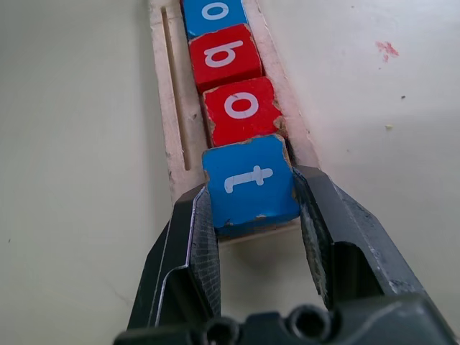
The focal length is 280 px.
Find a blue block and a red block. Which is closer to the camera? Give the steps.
Blue block: pixel (248, 172), depth ≈ 9.8 cm
Red block: pixel (224, 55), depth ≈ 12.6 cm
Compare the depths: 9.8 < 12.6
Answer: blue block
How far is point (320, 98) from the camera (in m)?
0.14
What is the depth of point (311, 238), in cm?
7.5
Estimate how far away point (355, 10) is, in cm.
15.7
